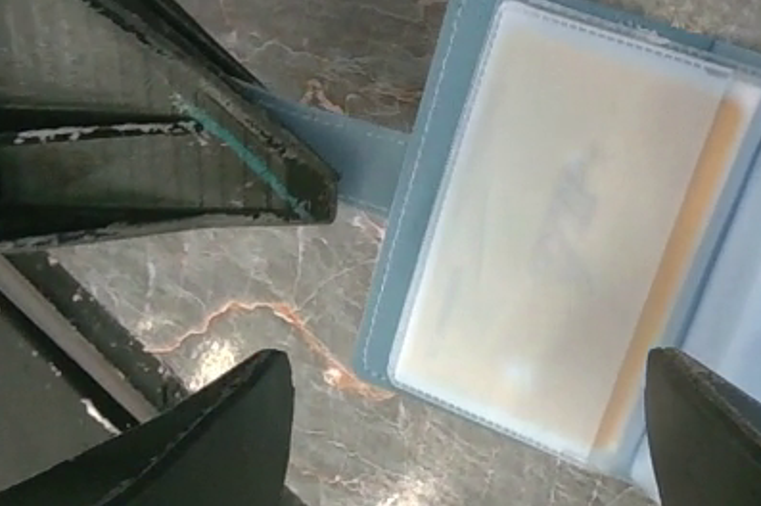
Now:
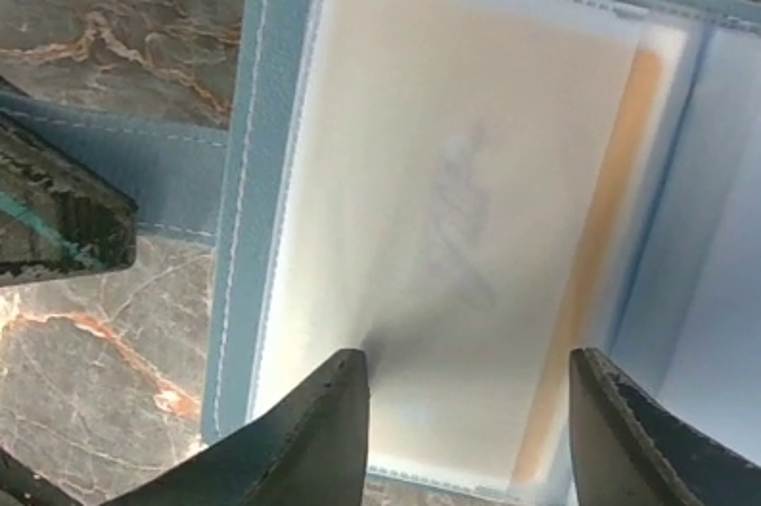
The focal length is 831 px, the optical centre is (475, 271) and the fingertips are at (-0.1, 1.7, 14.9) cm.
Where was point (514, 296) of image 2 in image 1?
[609, 287]
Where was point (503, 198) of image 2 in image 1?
[607, 204]
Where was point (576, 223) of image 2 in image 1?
[663, 232]
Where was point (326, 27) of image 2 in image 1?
[492, 66]
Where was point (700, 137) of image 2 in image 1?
out of view
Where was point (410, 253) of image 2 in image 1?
[532, 240]
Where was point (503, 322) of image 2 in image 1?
[597, 309]
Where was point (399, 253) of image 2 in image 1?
[523, 240]
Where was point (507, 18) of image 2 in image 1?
[624, 68]
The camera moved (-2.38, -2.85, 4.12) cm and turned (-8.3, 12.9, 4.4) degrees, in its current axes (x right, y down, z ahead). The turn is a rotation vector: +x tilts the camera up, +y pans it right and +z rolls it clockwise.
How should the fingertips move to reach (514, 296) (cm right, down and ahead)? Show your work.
In image 1: (609, 287)
Lens distortion: small
Corrected for the turn = (609, 287) rotated by (8.3, -12.9, -4.4) degrees = (417, 163)
Disparity in y = 163 - 296 = -133 px
Pixels from centre = 163 - 271 = -108 px
Depth = (focal length * move down - pixels from centre * move ahead) / disparity = (831 * (-2.85) - (-108) * 4.12) / (-133) = (-2368.35 - (-444.96)) / (-133) = -1923.39 / (-133) = 14.5 cm
Right of the camera = (x - centre x) * depth / focal length = (514 - 475) * 14.5 / 831 = 0.7 cm
Down from the camera = (y - centre y) * depth / focal length = (296 - 271) * 14.5 / 831 = 0.4 cm
From the fingertips = (right, down, depth) - fingertips = (0.7, 0.4, 14.5) - (-0.1, 1.7, 14.9) = (0.8, -1.3, -0.4) cm
Between the fingers? maybe
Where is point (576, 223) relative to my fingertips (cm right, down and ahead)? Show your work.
In image 1: (663, 232)
Lens distortion: small
Corrected for the turn = (663, 232) rotated by (8.3, -12.9, -4.4) degrees = (466, 105)
Disparity in y = 105 - 223 = -118 px
Pixels from centre = 105 - 271 = -166 px
Depth = (focal length * move down - pixels from centre * move ahead) / disparity = (831 * (-2.85) - (-166) * 4.12) / (-118) = (-2368.35 - (-683.92)) / (-118) = -1684.43 / (-118) = 14.3 cm
Right of the camera = (x - centre x) * depth / focal length = (576 - 475) * 14.3 / 831 = 1.7 cm
Down from the camera = (y - centre y) * depth / focal length = (223 - 271) * 14.3 / 831 = -0.8 cm
From the fingertips = (right, down, depth) - fingertips = (1.7, -0.8, 14.3) - (-0.1, 1.7, 14.9) = (1.8, -2.5, -0.6) cm
Between the fingers? no
